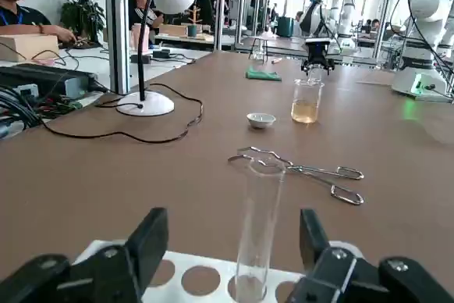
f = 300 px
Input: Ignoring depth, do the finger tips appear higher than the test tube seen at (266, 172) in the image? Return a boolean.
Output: False
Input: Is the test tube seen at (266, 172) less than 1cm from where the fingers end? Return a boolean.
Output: False
